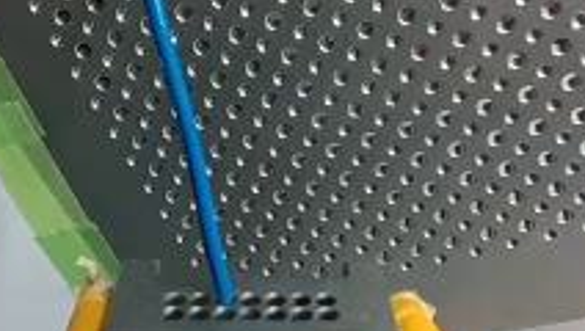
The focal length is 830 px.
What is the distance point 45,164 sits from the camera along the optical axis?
1.552ft

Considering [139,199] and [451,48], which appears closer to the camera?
[451,48]

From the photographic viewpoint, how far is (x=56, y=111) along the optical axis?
0.451 m

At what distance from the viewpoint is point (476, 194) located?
45.4cm

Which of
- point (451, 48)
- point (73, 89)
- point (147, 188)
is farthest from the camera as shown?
point (147, 188)

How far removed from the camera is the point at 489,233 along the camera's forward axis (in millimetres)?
472

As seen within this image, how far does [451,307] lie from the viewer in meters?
0.504

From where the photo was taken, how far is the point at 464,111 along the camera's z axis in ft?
1.392

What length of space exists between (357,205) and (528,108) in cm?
10.6

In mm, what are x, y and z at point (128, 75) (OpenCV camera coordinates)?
(-86, -47, 433)

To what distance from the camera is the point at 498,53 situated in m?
0.404

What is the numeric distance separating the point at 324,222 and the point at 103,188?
0.130 metres

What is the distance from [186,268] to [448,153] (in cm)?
17.7

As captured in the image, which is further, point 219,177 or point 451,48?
point 219,177

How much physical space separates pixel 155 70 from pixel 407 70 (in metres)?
0.128

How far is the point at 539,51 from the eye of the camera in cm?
40.1

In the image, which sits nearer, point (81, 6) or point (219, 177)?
point (81, 6)

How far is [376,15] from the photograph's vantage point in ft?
1.309

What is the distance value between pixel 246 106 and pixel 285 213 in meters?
0.074

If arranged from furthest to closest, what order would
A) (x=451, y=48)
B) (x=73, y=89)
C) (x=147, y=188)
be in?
(x=147, y=188) → (x=73, y=89) → (x=451, y=48)

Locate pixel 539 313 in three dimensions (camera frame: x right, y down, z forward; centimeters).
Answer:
(14.5, 8.7, 49.9)

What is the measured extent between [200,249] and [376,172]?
4.83 inches

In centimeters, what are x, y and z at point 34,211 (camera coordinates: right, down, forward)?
(-15.6, 2.8, 49.5)
